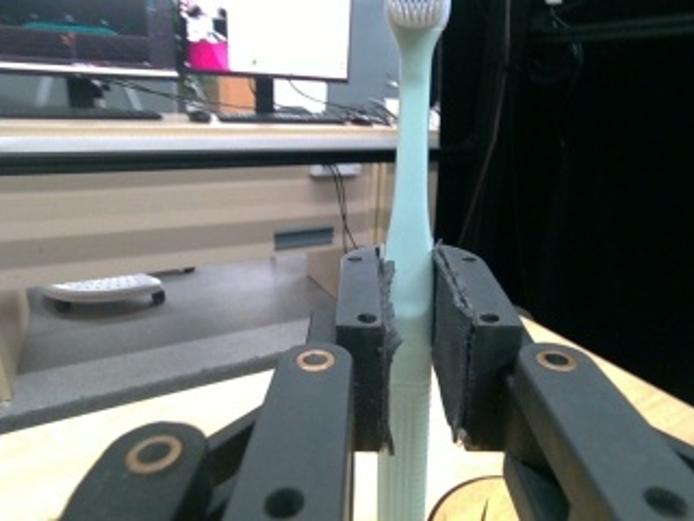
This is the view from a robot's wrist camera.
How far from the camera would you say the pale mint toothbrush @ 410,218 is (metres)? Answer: 0.095 m from the camera.
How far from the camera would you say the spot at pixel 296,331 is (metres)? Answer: 1.790 m from the camera.
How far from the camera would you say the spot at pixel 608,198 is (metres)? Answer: 1.264 m from the camera.
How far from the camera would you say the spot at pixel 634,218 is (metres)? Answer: 1.203 m from the camera.
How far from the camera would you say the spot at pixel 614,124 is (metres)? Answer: 1.223 m from the camera.
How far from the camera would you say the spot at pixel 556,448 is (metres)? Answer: 0.060 m from the camera.
